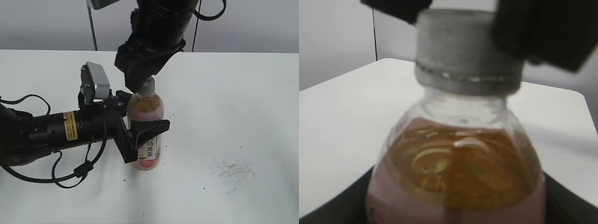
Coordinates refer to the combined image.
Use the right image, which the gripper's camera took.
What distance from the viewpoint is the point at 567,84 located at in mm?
530

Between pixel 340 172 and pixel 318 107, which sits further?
pixel 318 107

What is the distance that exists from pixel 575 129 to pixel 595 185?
127 millimetres

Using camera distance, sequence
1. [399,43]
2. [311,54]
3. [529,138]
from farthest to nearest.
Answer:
[399,43] → [311,54] → [529,138]

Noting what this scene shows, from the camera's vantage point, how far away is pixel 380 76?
540 mm

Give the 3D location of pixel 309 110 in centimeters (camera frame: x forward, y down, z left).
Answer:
(38.7, 1.0, 23.2)

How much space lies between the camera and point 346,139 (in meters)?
0.327

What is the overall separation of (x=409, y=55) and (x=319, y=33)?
0.221 m

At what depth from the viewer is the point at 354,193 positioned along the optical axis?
81 millimetres

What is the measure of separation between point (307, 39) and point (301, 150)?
1.001 ft

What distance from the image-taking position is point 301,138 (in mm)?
322

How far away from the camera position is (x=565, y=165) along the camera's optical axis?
0.996 ft

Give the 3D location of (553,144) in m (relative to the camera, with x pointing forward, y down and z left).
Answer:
(0.343, 0.059, -0.156)

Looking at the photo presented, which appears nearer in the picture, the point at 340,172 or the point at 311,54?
the point at 340,172

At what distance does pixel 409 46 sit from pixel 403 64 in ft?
0.172

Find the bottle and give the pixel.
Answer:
[458, 173]

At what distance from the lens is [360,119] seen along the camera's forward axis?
375 mm

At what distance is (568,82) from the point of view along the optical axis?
528mm
